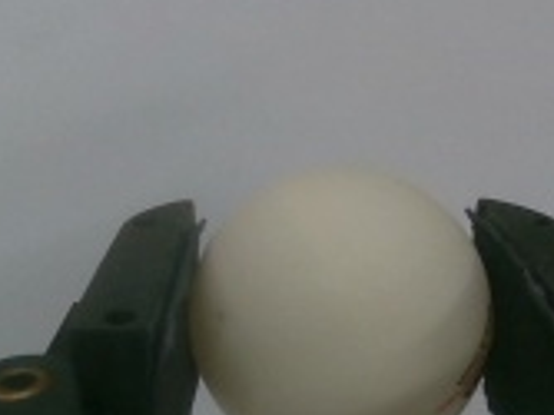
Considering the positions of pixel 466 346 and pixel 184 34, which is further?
pixel 184 34

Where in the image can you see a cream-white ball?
[336,317]

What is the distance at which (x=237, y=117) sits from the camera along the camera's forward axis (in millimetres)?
227

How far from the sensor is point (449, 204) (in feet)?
0.72

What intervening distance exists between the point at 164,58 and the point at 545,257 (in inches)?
7.22

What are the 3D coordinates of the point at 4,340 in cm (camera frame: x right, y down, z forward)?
(-6.6, 3.2, 17.2)

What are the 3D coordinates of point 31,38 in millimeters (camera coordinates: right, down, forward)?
(-80, -55, 233)

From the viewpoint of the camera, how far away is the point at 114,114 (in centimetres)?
22.0

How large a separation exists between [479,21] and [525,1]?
2.7cm

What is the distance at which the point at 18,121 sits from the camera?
8.35 inches

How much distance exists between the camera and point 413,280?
75mm

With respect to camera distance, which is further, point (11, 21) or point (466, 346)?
point (11, 21)

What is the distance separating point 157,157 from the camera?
21.2 cm

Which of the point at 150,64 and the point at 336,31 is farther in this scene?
the point at 336,31

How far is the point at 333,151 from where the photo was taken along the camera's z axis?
0.22 m

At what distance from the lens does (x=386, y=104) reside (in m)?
0.24

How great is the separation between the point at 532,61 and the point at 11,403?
0.793ft
